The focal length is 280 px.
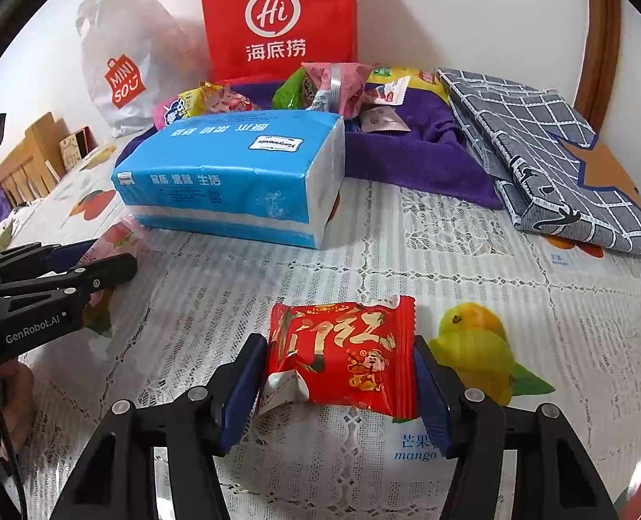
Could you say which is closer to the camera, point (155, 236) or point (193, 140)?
point (193, 140)

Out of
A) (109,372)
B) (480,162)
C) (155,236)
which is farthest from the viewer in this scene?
(480,162)

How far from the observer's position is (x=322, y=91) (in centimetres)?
22.1

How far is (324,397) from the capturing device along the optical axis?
86 mm

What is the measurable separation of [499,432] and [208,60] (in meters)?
0.567

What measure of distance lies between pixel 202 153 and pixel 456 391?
0.163 metres

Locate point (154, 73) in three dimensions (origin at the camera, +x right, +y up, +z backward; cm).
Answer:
(-26.8, 29.8, -30.5)

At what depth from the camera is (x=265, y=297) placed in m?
0.142

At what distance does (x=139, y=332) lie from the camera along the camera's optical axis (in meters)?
0.128

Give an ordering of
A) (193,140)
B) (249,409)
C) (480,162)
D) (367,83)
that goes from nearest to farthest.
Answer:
(249,409) → (193,140) → (480,162) → (367,83)

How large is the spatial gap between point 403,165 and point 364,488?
0.657 ft

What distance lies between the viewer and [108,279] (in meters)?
0.131

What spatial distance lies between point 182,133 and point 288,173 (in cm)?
10.2

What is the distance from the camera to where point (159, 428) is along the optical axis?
56 mm

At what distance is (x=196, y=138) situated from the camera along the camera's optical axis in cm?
15.2

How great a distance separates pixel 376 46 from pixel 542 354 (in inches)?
19.66

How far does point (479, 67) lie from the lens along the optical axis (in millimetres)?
346

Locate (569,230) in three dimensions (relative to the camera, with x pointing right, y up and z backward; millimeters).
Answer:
(184, 25, -143)

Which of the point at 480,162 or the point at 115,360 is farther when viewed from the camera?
the point at 480,162

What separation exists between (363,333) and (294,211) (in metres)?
0.074

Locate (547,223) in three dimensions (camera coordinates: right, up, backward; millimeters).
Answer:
(160, 28, -145)

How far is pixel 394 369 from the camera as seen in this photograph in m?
0.087

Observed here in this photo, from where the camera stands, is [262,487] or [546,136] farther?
[546,136]
